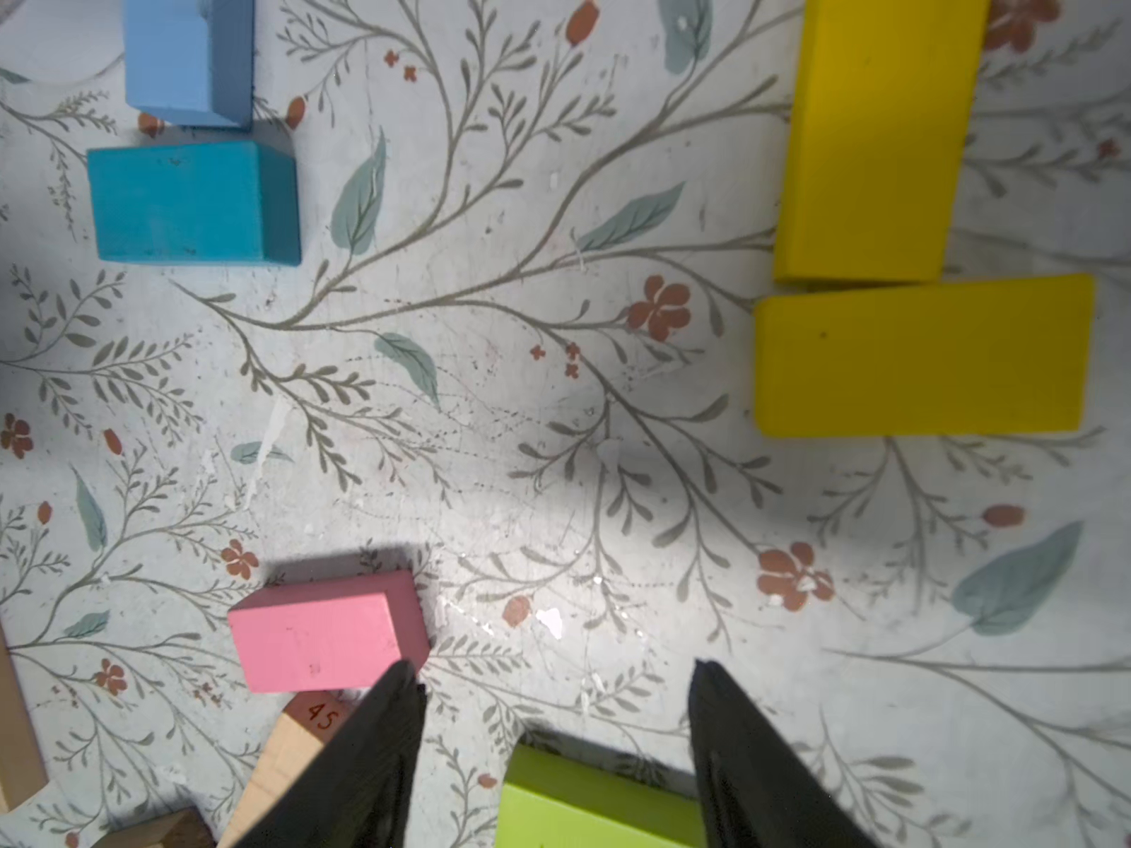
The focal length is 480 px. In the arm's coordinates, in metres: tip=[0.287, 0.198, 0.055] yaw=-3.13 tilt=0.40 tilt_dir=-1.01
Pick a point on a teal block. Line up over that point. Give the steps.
Teal block: at (191, 204)
Going straight down, the gripper lands at: (597, 579)
Offset right in the picture ≈ -0.114 m
Offset up in the picture ≈ 0.099 m
Picture right, in the arm's axes = (cos(yaw), sin(yaw)) = (cos(-3.13), sin(-3.13)) = (-1.000, -0.012)
Picture up, in the arm's axes = (-sin(yaw), cos(yaw)) = (0.012, -1.000)
Move = offset right * picture right + offset up * picture up = -0.114 * (-1.000, -0.012) + 0.099 * (0.012, -1.000) = (0.115, -0.098) m
New position = tip + move = (0.287, 0.198) + (0.115, -0.098) = (0.402, 0.100) m
Length of the move = sqrt(0.115^2 + (-0.098)^2) = 0.151 m
Already lined up (within 0.02 m)? 0.151 >= 0.02, so no
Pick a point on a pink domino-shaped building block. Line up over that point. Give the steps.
Pink domino-shaped building block: at (323, 634)
Going straight down, the gripper lands at: (597, 579)
Offset right in the picture ≈ -0.083 m
Offset up in the picture ≈ -0.020 m
Picture right, in the arm's axes = (cos(yaw), sin(yaw)) = (cos(-3.13), sin(-3.13)) = (-1.000, -0.012)
Picture up, in the arm's axes = (-sin(yaw), cos(yaw)) = (0.012, -1.000)
Move = offset right * picture right + offset up * picture up = -0.083 * (-1.000, -0.012) + (-0.020) * (0.012, -1.000) = (0.083, 0.021) m
New position = tip + move = (0.287, 0.198) + (0.083, 0.021) = (0.370, 0.219) m
Length of the move = sqrt(0.083^2 + 0.021^2) = 0.086 m
Already lined up (within 0.02 m)? 0.086 >= 0.02, so no
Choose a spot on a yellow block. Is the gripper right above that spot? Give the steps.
Yellow block: at (959, 357)
Going straight down, the gripper lands at: (597, 579)
Offset right in the picture ≈ 0.078 m
Offset up in the picture ≈ 0.062 m
Picture right, in the arm's axes = (cos(yaw), sin(yaw)) = (cos(-3.13), sin(-3.13)) = (-1.000, -0.012)
Picture up, in the arm's axes = (-sin(yaw), cos(yaw)) = (0.012, -1.000)
Move = offset right * picture right + offset up * picture up = 0.078 * (-1.000, -0.012) + 0.062 * (0.012, -1.000) = (-0.077, -0.063) m
New position = tip + move = (0.287, 0.198) + (-0.077, -0.063) = (0.210, 0.135) m
Length of the move = sqrt((-0.077)^2 + (-0.063)^2) = 0.099 m
Lined up (within 0.02 m)? 0.099 >= 0.02, so no
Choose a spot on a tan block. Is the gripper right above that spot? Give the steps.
Tan block: at (314, 714)
Going straight down, the gripper lands at: (597, 579)
Offset right in the picture ≈ -0.095 m
Offset up in the picture ≈ -0.053 m
Picture right, in the arm's axes = (cos(yaw), sin(yaw)) = (cos(-3.13), sin(-3.13)) = (-1.000, -0.012)
Picture up, in the arm's axes = (-sin(yaw), cos(yaw)) = (0.012, -1.000)
Move = offset right * picture right + offset up * picture up = -0.095 * (-1.000, -0.012) + (-0.053) * (0.012, -1.000) = (0.094, 0.054) m
New position = tip + move = (0.287, 0.198) + (0.094, 0.054) = (0.381, 0.252) m
Length of the move = sqrt(0.094^2 + 0.054^2) = 0.108 m
Lined up (within 0.02 m)? 0.108 >= 0.02, so no
